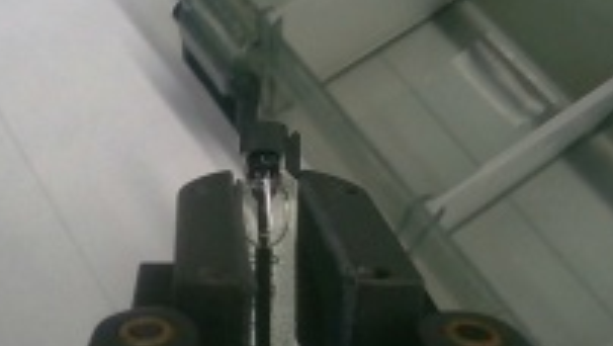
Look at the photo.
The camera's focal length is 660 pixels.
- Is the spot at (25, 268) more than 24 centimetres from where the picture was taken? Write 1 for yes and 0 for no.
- 0
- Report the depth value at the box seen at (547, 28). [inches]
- Roughly 6.6 inches
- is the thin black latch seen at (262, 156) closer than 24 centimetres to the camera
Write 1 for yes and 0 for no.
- 1
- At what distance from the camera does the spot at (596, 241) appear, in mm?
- Roughly 162 millimetres
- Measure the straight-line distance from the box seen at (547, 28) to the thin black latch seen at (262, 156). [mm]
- Roughly 99 millimetres
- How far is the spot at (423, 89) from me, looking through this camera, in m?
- Roughly 0.175 metres
